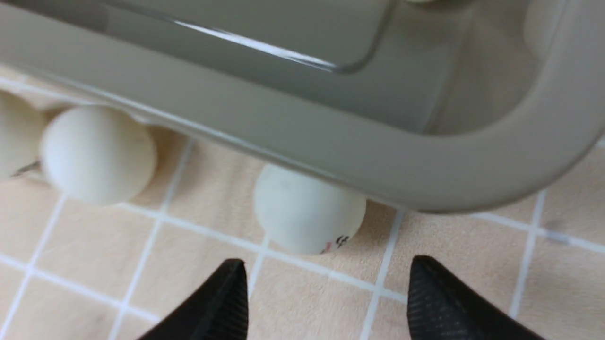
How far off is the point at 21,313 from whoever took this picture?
I'd estimate 0.179 meters.

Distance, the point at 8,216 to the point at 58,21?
Somewhere around 0.134 meters.

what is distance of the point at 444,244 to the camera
Depth: 0.163 meters.

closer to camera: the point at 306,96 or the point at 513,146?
It looks like the point at 513,146 is nearer.

